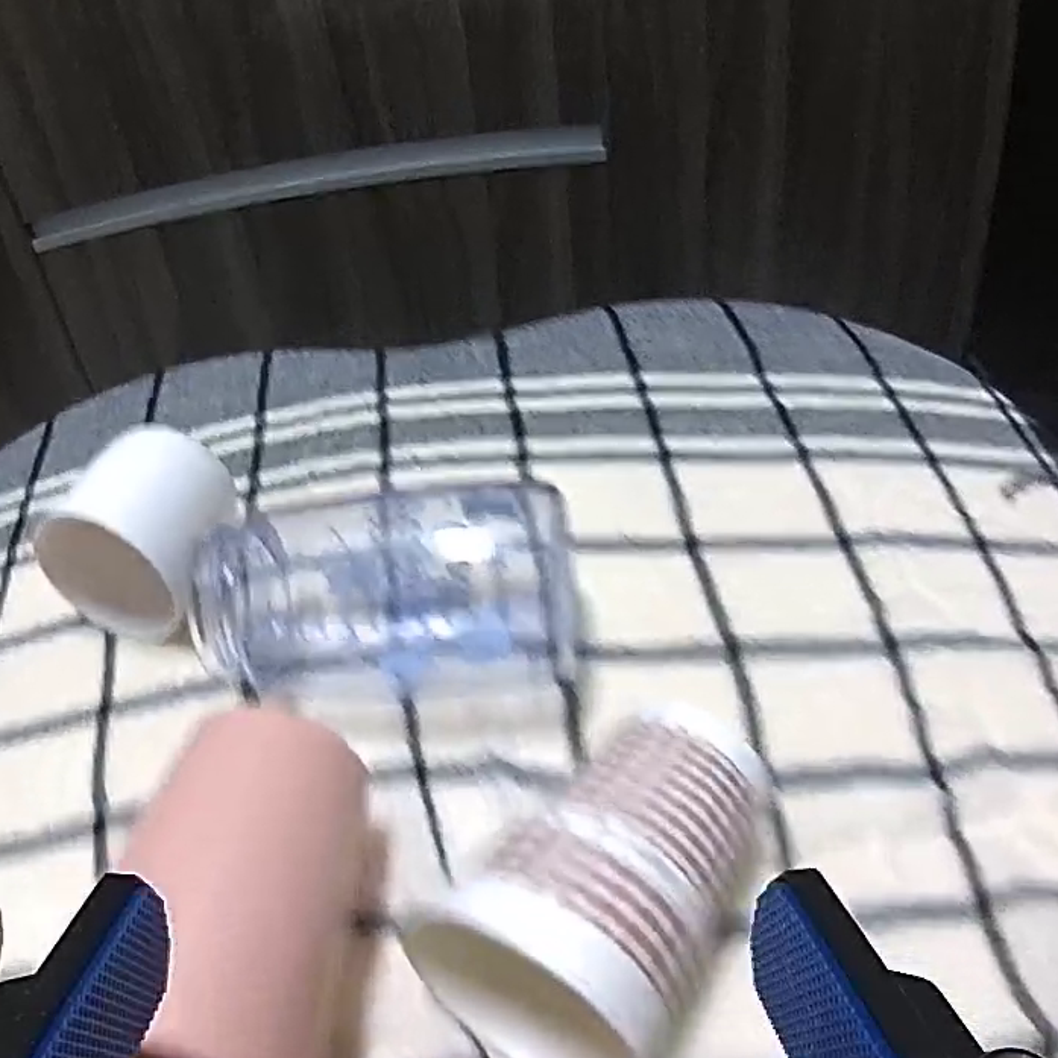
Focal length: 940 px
Operator: When pixel columns are numbered from the left, which object has the smaller column index, the white cup at pixel x=120, y=545 or the paper cup at pixel x=566, y=949? Format: JSON
Robot: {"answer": "the white cup"}
Operator: If the image were flipped top-to-bottom, would the white cup at pixel x=120, y=545 lie to the left or right of the paper cup at pixel x=566, y=949? Format: JSON
Robot: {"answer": "left"}
Operator: Would the paper cup at pixel x=566, y=949 need a longer hook than the white cup at pixel x=120, y=545 to pull it in to the camera? Format: JSON
Robot: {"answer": "no"}
Operator: If depth keying removed only the more distant of the paper cup at pixel x=566, y=949 and the white cup at pixel x=120, y=545, would the white cup at pixel x=120, y=545 stay in the picture? Format: JSON
Robot: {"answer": "no"}
